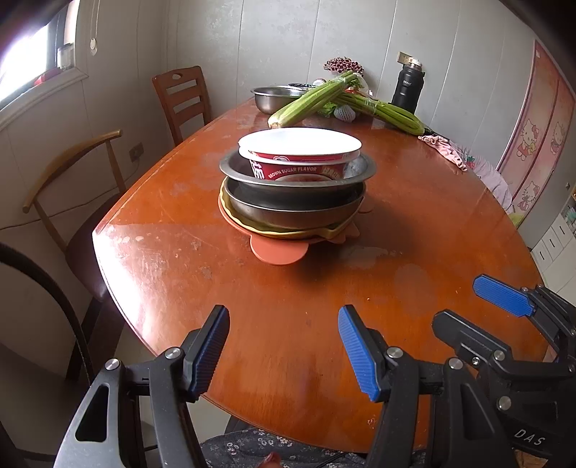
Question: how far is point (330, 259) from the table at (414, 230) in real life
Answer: 13.9 centimetres

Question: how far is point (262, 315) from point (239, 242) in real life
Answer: 8.0 centimetres

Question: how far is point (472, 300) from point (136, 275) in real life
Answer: 37.0 centimetres

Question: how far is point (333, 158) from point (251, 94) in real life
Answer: 123.0 centimetres

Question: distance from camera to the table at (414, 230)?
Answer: 25.7 centimetres

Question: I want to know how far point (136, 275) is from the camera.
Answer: 17.7 centimetres

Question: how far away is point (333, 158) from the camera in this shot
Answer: 14.8 centimetres

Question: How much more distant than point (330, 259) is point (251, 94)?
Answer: 81.0 centimetres

